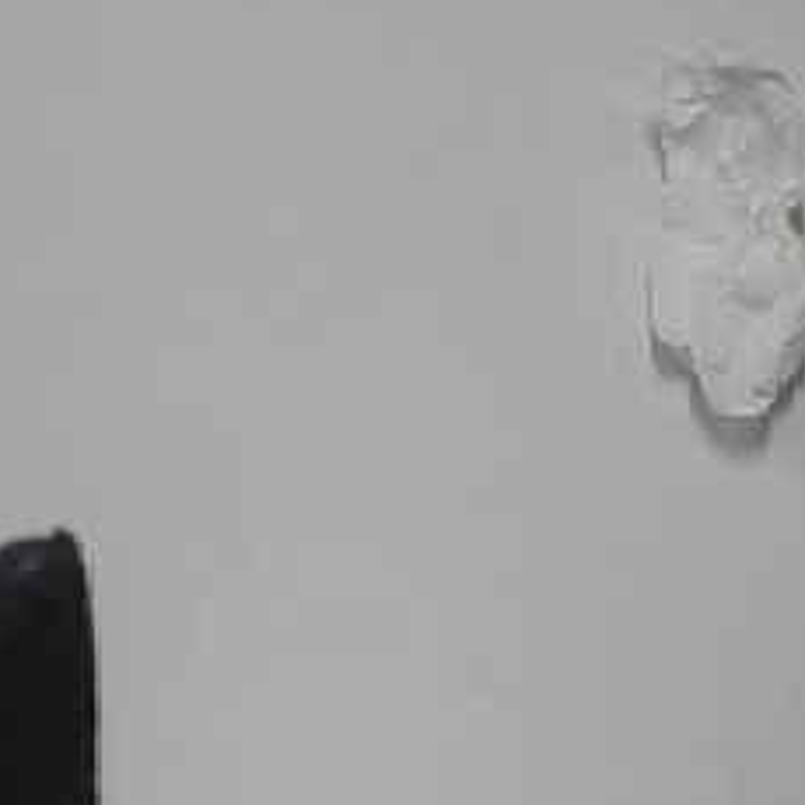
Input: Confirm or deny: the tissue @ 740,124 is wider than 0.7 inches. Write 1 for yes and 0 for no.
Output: 1
